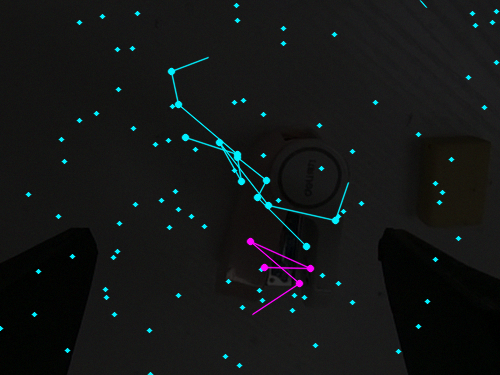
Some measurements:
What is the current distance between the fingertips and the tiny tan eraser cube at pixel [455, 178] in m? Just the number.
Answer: 0.086
